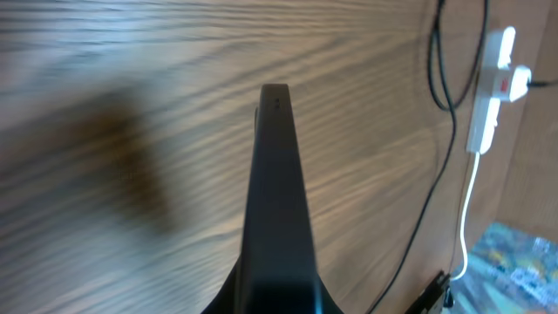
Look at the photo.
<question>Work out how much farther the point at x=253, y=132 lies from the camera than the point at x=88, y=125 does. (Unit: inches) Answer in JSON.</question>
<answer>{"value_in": 2.5}</answer>
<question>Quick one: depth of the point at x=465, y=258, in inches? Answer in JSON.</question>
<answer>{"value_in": 24.7}</answer>
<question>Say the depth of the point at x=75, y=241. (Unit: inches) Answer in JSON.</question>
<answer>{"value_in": 5.8}</answer>
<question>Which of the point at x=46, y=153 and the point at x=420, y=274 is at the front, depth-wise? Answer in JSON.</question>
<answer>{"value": "point at x=46, y=153"}</answer>
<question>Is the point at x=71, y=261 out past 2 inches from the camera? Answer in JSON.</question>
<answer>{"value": true}</answer>
